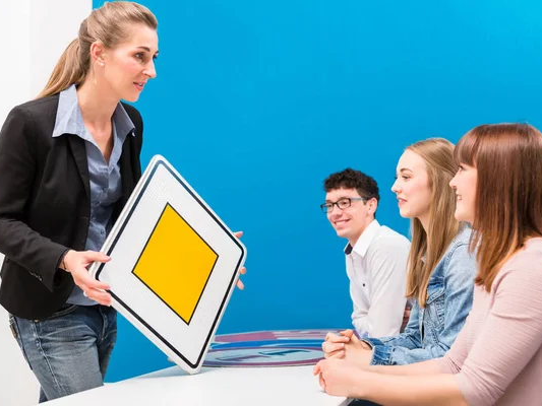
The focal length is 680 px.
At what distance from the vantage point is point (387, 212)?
3079mm

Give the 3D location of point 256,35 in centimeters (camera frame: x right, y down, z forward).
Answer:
(-7, -81, 328)

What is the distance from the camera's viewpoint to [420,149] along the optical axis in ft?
7.16

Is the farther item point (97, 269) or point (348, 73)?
point (348, 73)

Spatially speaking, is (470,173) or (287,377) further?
(287,377)

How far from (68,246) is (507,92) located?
2044 millimetres

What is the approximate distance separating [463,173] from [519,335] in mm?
369

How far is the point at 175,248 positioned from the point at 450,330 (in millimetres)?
721

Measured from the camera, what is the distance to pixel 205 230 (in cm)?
189

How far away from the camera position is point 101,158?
5.79 feet

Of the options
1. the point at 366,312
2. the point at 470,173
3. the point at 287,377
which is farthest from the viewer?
the point at 366,312

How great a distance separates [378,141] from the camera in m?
3.11

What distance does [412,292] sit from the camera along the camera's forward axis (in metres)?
2.04

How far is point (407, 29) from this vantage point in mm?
3078

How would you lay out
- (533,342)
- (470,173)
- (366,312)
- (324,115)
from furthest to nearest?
(324,115) > (366,312) > (470,173) > (533,342)

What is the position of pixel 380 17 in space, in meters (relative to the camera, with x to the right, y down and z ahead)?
(0.50, -0.85, 3.11)

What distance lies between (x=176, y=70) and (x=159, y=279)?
1929mm

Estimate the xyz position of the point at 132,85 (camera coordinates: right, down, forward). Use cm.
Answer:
(-36, -30, 176)

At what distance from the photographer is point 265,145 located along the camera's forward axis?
325cm

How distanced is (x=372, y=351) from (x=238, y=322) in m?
1.66

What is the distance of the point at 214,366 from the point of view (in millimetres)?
1874

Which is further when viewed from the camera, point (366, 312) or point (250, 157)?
point (250, 157)

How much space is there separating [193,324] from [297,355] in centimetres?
44
